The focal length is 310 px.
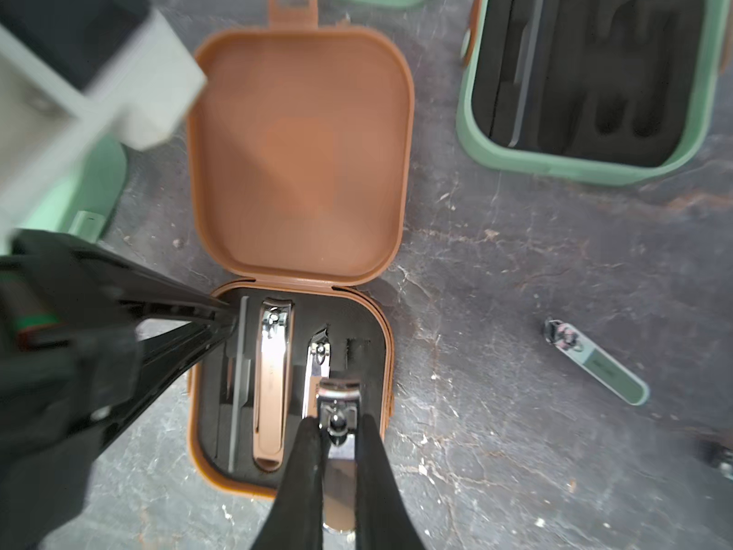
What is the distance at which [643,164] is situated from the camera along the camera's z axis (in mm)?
160

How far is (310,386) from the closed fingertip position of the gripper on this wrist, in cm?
8.1

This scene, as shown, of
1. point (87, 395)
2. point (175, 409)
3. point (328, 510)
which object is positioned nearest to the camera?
point (87, 395)

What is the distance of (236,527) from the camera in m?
0.180

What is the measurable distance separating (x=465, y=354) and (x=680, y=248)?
4.71 inches

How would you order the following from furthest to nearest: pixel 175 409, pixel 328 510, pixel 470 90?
pixel 175 409 → pixel 470 90 → pixel 328 510

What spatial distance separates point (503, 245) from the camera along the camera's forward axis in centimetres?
17.8

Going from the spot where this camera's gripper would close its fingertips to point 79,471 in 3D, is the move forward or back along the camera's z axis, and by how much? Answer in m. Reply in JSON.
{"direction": "back", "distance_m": 0.022}

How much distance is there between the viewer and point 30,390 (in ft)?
0.191

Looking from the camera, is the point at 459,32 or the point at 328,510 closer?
the point at 328,510

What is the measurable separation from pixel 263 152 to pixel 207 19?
104 millimetres

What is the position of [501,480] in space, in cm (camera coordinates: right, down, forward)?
(7.2, 10.3, 17.5)

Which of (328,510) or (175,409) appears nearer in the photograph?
(328,510)

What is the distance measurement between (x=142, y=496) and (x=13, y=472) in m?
0.161

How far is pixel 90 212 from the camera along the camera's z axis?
17.3 centimetres

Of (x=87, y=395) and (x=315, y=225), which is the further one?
(x=315, y=225)

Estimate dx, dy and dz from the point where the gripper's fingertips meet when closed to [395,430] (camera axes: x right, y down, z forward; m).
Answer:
(0.023, 0.033, 0.081)

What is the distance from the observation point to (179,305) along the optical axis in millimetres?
122

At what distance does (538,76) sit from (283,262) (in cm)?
16.4

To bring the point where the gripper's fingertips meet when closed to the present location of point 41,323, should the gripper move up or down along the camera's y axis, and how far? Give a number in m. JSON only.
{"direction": "up", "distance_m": 0.039}

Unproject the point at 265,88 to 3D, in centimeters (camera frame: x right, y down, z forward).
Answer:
(-4.9, -8.4, 14.3)

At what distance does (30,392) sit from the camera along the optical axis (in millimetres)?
58

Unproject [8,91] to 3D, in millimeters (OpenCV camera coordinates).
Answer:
(-80, -38, 61)

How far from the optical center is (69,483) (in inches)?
2.86

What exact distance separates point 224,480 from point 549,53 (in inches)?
10.94

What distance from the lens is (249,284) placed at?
0.171 metres

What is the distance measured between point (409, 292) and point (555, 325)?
0.076 meters
